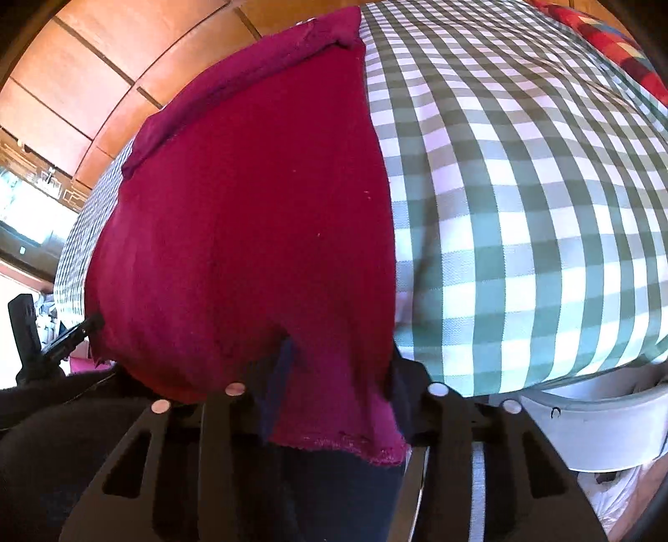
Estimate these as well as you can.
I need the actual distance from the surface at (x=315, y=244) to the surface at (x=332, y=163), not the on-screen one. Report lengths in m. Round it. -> About 0.05 m
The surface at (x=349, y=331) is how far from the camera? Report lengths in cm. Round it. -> About 11 cm
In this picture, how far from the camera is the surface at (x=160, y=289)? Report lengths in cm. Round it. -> About 16 cm
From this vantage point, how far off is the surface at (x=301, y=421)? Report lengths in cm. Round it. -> About 11 cm
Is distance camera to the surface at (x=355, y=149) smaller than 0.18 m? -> Yes
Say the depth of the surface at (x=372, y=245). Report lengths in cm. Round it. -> About 12 cm
